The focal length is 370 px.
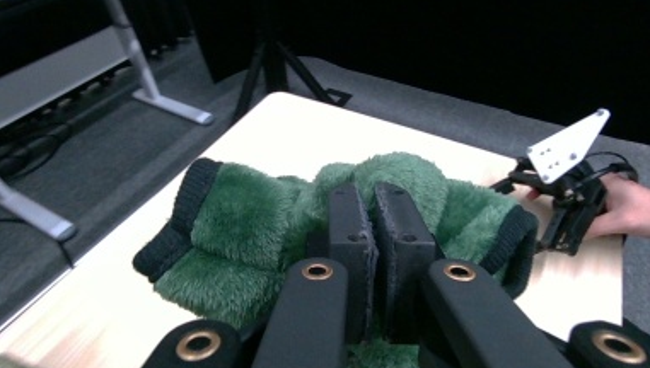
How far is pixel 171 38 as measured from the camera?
2245 millimetres

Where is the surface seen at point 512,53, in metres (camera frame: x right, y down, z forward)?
(0.552, -0.384, 1.077)

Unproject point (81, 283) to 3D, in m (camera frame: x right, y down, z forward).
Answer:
(-0.298, 0.122, 0.453)

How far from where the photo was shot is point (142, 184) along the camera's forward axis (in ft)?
4.862

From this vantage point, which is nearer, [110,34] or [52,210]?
[52,210]

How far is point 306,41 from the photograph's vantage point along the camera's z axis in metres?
1.669

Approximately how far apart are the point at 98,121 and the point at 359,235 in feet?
6.705

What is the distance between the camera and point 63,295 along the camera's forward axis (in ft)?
1.456

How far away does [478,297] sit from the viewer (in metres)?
0.064

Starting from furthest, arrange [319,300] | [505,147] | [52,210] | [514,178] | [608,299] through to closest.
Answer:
[505,147], [52,210], [514,178], [608,299], [319,300]

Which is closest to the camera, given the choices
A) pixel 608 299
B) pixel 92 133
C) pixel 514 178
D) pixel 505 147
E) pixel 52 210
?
pixel 608 299

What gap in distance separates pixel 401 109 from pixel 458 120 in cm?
27.0

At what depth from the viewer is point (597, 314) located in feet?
1.319

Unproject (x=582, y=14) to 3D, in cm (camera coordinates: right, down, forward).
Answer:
(64.0, -42.2, 90.4)

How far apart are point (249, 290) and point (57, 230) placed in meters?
1.494

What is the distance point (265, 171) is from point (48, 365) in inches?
13.58

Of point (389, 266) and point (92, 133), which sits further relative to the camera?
point (92, 133)

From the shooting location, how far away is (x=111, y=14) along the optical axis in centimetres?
155.0

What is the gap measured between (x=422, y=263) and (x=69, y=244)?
154.0 centimetres

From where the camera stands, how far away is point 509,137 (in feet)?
5.367

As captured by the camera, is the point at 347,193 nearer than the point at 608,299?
Yes

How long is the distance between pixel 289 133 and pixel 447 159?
265 millimetres

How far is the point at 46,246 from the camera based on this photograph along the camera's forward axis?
131.7cm
